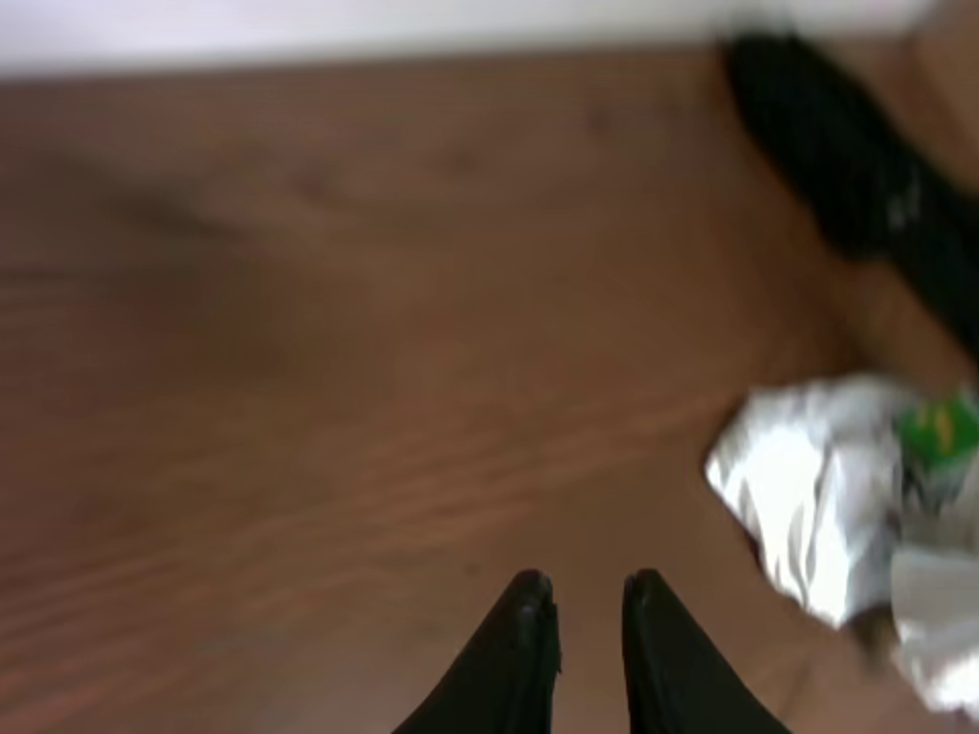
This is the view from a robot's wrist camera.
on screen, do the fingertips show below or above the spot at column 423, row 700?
above

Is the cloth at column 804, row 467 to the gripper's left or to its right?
right

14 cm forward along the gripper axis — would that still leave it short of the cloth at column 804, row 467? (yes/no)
yes

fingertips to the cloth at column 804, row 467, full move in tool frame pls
right 16.1 cm, then down 21.4 cm, then forward 34.3 cm

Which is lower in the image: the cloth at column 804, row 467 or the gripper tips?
the gripper tips

